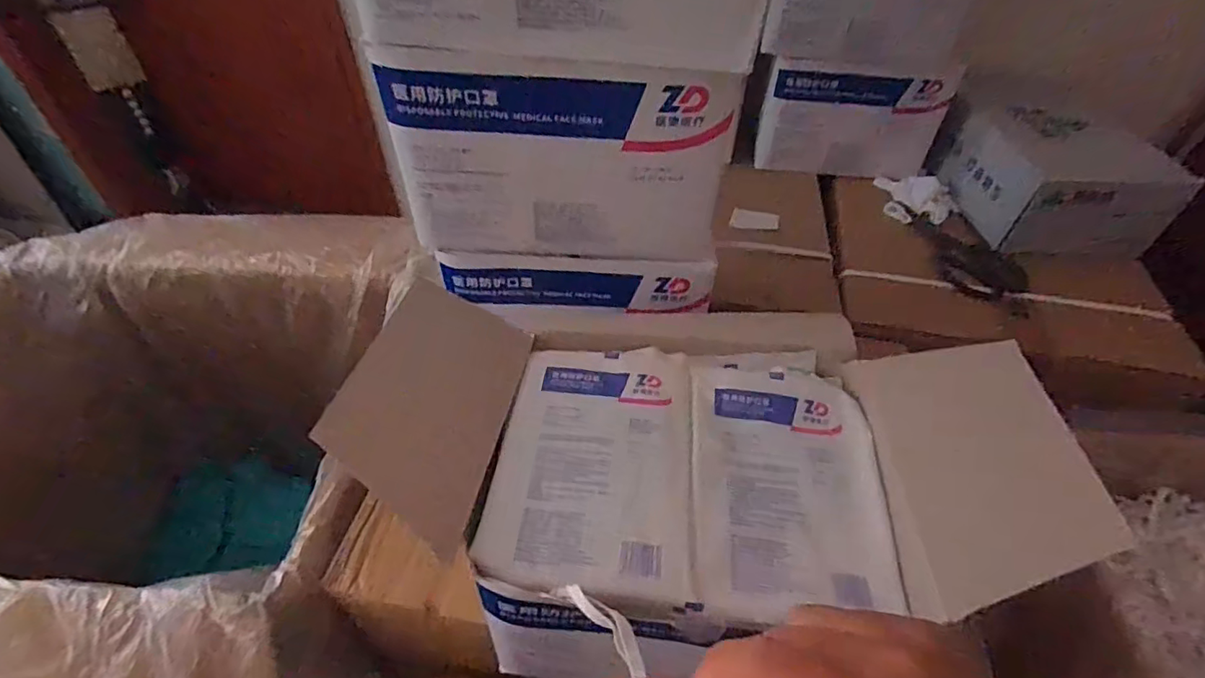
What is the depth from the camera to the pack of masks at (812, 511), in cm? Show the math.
Edges: (777, 371), (777, 622)
Physical size across the view: about 16.9 cm
Apparent size = 622 - 371 = 251 px
Focal length: about 560 px
Depth = focal length * physical size / apparent size = 560 * 16.9 / 251 = 37.7 cm
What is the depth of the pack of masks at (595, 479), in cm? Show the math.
Edges: (597, 352), (597, 598)
Physical size across the view: about 16.4 cm
Apparent size = 598 - 352 = 246 px
Depth = focal length * physical size / apparent size = 560 * 16.4 / 246 = 37.3 cm
